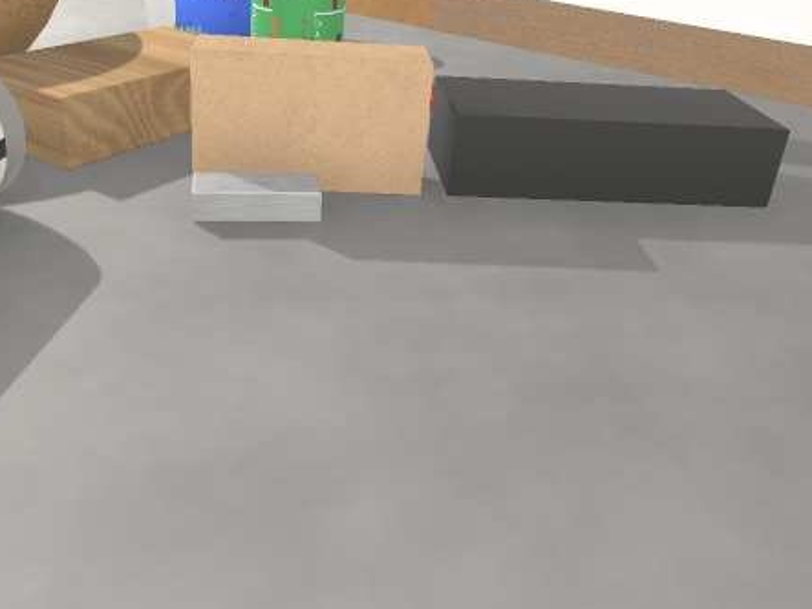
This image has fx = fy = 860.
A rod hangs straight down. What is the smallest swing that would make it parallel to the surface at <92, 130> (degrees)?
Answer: 0°
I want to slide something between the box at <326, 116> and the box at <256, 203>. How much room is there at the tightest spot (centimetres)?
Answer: 1.2cm
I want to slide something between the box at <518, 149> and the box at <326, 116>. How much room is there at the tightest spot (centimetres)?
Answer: 1.2cm
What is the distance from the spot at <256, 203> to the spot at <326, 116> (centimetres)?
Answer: 5.2cm
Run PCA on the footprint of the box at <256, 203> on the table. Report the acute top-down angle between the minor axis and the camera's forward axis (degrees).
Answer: 11°
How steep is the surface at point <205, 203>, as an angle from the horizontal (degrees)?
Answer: 89°
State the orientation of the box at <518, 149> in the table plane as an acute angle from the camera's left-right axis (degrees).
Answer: 6°
